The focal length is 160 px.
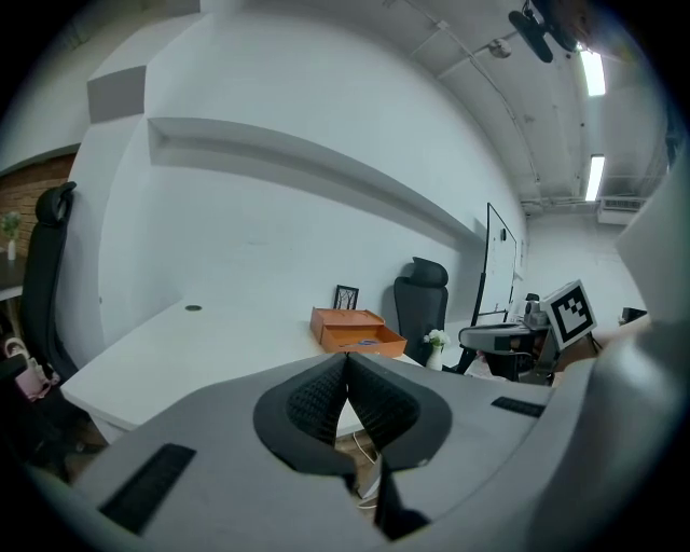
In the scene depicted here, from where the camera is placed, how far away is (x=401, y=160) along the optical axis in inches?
37.90

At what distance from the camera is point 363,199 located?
108.2 centimetres

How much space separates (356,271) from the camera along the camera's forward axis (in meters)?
1.107

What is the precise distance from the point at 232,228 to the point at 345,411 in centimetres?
95.5

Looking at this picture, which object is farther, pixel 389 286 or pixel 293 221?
pixel 389 286

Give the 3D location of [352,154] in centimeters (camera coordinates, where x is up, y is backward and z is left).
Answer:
(68.7, -80.3, -2.7)

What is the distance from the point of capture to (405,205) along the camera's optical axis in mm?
1247

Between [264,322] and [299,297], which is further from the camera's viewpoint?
[299,297]

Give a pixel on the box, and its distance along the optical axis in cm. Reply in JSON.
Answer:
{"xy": [358, 331], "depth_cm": 69.0}

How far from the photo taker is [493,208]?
4.361ft

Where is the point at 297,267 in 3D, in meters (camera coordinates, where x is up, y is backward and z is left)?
(0.042, -0.937, 0.297)

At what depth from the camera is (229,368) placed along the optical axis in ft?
1.118

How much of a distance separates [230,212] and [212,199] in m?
0.130

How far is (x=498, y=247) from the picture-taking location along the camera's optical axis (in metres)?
1.438

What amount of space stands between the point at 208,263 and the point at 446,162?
2.017 m

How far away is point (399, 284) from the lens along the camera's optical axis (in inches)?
45.18

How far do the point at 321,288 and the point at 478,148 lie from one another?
280.5 centimetres

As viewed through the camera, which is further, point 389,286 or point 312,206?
point 389,286
